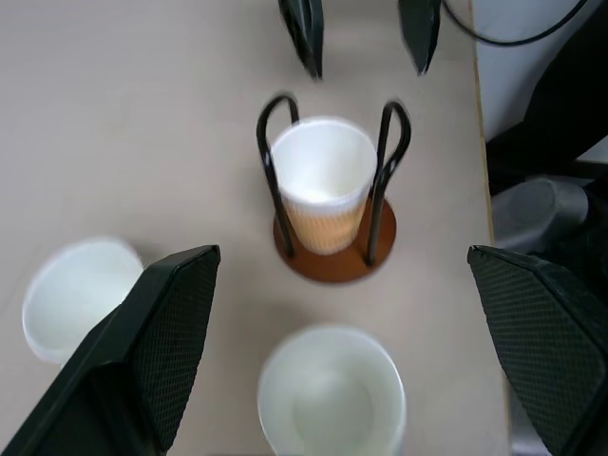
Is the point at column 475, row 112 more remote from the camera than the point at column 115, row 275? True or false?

True

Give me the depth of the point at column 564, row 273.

75 mm

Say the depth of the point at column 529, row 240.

475 mm

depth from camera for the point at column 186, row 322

79 mm

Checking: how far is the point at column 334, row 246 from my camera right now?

295 mm

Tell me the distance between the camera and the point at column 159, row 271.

77 mm

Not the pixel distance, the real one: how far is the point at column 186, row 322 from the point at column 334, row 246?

222 mm

